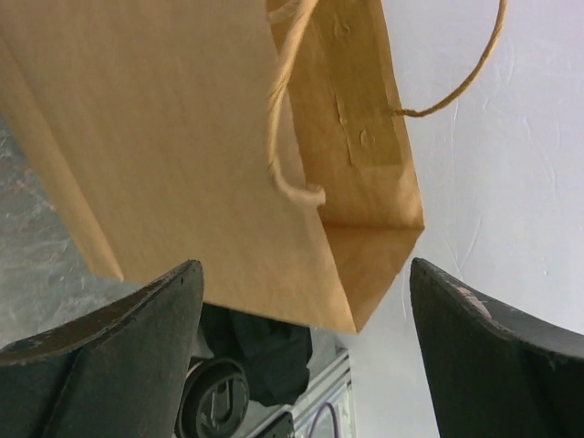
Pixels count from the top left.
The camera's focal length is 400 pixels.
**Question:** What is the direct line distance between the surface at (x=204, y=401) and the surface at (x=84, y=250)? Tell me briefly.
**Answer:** 18.2 cm

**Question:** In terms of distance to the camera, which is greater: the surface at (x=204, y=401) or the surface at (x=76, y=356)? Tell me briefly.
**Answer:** The surface at (x=204, y=401), by depth.

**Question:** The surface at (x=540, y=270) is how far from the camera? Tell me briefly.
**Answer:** About 58.6 cm.

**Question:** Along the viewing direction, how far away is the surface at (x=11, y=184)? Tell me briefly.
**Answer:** 35.3 cm or so.

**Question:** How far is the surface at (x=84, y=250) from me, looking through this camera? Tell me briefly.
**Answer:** Its depth is about 38.2 cm.

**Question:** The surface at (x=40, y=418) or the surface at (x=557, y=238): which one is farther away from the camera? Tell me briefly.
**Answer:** The surface at (x=557, y=238) is farther.

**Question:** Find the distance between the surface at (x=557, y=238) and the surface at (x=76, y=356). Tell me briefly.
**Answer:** approx 66.1 cm

